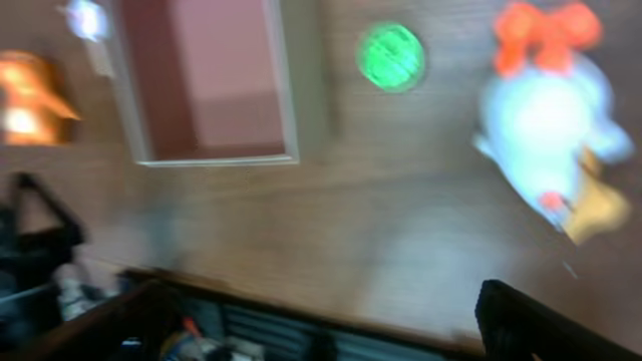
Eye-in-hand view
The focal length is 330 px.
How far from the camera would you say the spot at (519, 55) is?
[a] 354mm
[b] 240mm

b

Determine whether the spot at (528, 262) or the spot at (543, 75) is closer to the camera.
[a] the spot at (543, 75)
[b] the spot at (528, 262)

a

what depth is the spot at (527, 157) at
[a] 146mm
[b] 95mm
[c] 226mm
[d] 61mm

c

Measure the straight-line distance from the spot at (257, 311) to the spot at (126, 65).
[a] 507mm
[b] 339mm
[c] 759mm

b

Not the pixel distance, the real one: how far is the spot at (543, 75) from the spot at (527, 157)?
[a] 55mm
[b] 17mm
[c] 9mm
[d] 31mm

a

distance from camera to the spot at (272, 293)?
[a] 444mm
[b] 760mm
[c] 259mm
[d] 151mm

a

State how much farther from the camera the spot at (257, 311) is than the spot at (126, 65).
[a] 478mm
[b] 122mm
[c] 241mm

b

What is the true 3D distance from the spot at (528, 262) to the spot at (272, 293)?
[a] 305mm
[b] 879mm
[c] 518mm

a

